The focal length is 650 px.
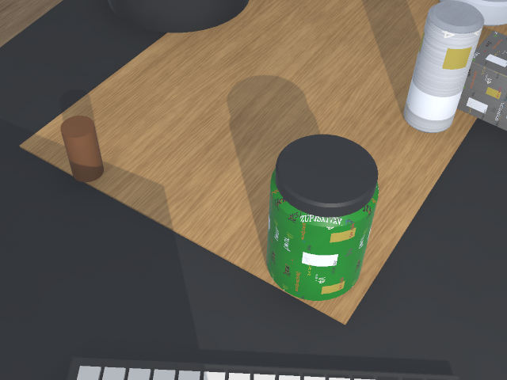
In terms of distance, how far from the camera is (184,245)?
60.0cm

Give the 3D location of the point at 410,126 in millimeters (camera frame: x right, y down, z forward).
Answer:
(172, -70, 712)

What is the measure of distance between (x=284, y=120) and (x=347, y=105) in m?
0.076

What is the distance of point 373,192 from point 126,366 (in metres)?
0.231

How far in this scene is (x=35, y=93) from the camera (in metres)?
0.742

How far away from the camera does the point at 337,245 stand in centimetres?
49.7

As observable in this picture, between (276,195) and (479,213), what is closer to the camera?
(276,195)

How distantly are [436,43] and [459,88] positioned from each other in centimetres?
6.2

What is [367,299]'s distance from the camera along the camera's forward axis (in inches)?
22.16

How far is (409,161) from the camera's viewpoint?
0.676 m

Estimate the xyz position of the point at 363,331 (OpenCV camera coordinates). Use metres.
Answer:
(0.091, 0.117, 0.542)

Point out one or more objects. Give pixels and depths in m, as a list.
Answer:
- cylinder (82, 148): 0.614 m
- jar (320, 215): 0.476 m

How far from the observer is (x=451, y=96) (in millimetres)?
665

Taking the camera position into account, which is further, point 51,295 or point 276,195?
point 51,295

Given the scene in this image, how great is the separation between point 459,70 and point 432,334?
0.861 feet

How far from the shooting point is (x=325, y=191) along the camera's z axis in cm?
47.5

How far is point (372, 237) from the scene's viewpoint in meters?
0.606

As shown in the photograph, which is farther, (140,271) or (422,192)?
(422,192)
